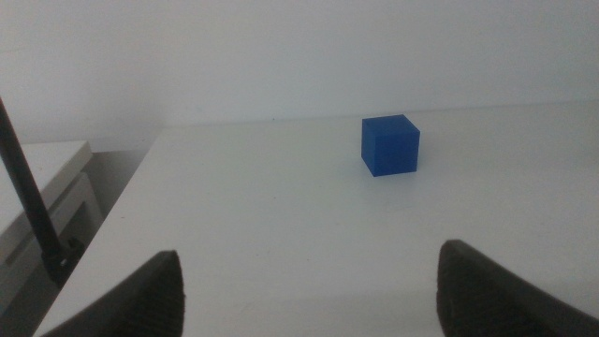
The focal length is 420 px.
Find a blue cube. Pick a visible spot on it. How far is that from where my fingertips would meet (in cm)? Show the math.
Where the fingertips would meet: pixel (313, 279), depth ≈ 11.9 cm
Blue cube: pixel (390, 145), depth ≈ 46.4 cm
Forward = object depth − fingertip depth = 46.4 − 11.9 = 34.5 cm
Right of the fingertips ≈ 9.6 cm
Down from the fingertips ≈ -5.6 cm
Straight-line distance = √(forward² + right² + down²) = √(34.5² + 9.6² + (-5.6)²) = 36.2 cm
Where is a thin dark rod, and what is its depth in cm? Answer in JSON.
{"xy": [34, 211], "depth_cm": 45.4}
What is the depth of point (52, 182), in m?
0.529
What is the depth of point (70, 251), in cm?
48.8
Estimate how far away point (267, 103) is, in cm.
61.0
